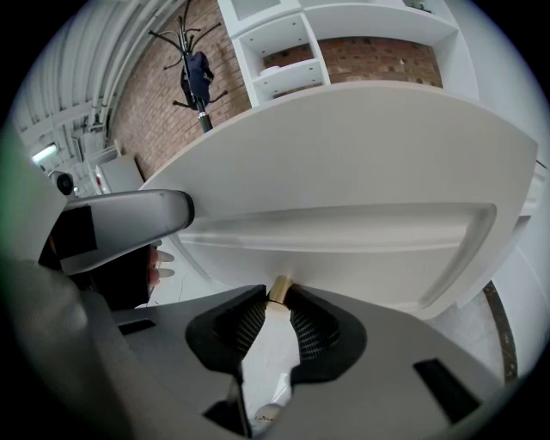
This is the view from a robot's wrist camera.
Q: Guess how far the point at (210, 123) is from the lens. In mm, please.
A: around 489 millimetres
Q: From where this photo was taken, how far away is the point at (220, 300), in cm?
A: around 7.2 centimetres
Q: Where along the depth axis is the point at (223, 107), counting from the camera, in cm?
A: around 68.7 centimetres
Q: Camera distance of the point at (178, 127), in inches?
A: around 33.5 inches
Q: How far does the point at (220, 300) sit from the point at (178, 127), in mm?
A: around 1460 millimetres
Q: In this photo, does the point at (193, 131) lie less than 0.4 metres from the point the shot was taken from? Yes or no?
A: no
